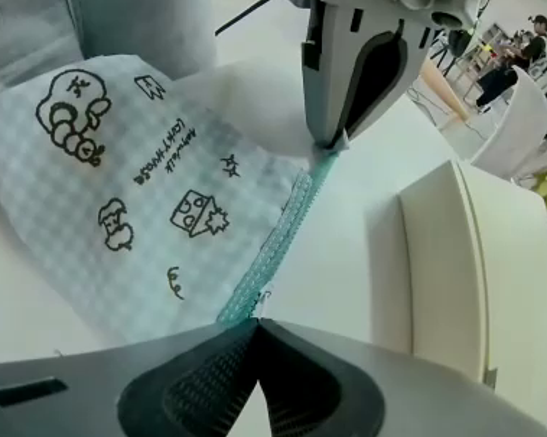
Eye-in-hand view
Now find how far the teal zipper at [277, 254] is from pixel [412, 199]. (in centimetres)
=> Around 12.0 centimeters
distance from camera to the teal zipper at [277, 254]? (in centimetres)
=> Around 13.1 centimeters
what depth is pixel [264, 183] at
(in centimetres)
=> Around 13.0 centimeters
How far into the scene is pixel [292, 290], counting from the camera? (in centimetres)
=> Around 12.9 centimeters
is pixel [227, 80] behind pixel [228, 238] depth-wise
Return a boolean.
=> True
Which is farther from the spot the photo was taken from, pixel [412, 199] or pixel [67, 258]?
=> Pixel [412, 199]
